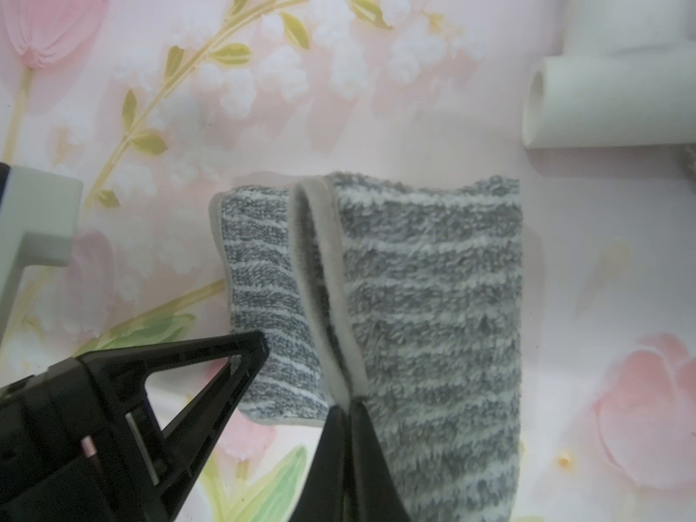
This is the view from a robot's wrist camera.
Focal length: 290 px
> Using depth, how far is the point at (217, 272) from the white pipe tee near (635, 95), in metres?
0.216 m
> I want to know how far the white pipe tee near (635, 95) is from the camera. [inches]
4.3 in
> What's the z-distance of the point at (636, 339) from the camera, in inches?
5.5 in
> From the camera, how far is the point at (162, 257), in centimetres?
19.6 cm
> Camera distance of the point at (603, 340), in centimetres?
14.3 cm
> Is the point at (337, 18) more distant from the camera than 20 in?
Nope
